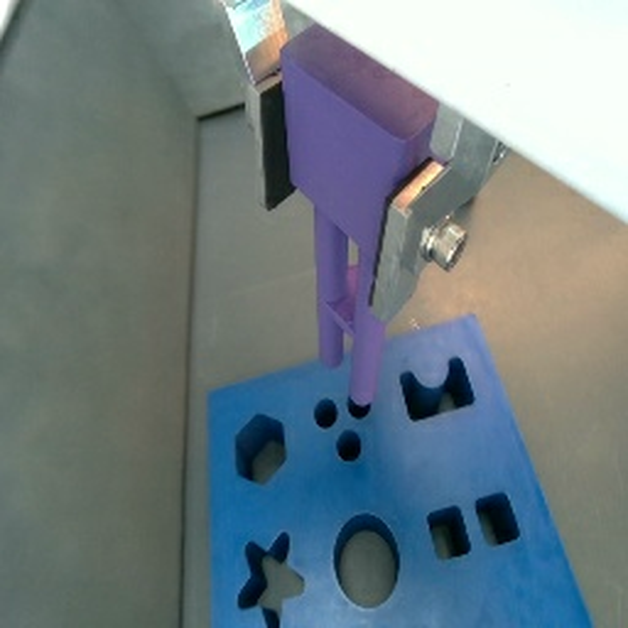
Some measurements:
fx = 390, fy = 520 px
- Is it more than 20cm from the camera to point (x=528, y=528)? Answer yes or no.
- Yes.
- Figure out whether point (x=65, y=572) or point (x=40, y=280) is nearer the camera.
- Point (x=65, y=572).
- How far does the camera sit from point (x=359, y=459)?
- About 28.2cm.
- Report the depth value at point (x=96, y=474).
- About 29.5cm.
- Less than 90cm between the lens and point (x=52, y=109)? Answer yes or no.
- Yes.
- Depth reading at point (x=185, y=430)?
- About 36.6cm.
